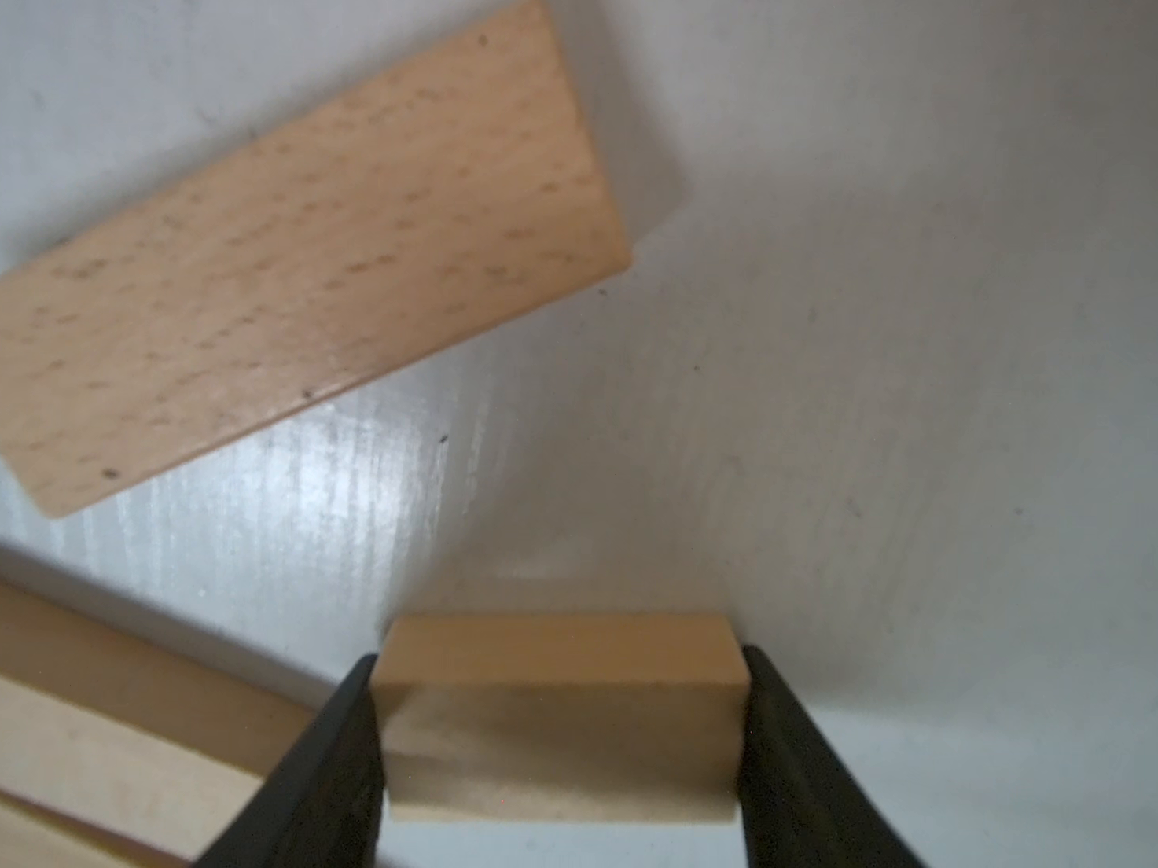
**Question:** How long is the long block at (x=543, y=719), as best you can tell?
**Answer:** Approximately 5.9 centimeters

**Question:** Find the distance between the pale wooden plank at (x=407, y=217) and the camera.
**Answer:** Approximately 6.6 centimeters

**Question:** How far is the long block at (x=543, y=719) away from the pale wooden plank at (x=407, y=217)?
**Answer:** Approximately 7.5 centimeters

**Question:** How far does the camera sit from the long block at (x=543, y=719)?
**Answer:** Approximately 8.6 centimeters

